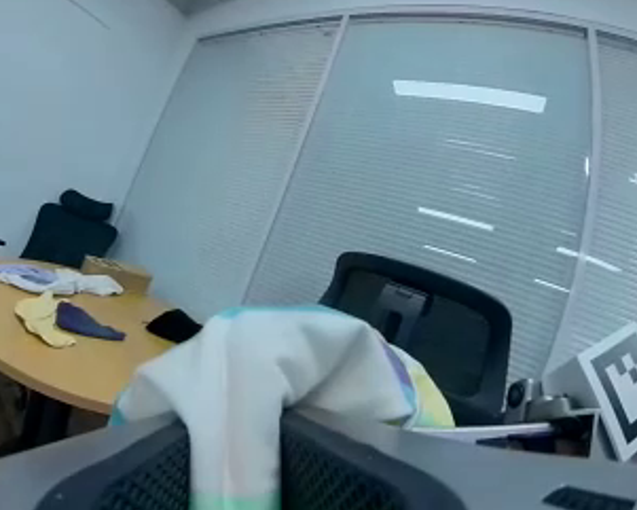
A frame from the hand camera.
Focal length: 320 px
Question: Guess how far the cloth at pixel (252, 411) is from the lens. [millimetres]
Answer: 92 millimetres or so.

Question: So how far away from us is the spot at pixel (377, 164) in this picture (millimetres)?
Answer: Depth: 1212 millimetres.

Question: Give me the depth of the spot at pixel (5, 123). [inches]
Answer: Its depth is about 43.1 inches.

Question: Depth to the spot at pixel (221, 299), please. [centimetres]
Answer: Its depth is about 130.8 centimetres.

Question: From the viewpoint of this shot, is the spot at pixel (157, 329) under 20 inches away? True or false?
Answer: False.

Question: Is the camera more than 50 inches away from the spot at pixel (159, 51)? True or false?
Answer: True.

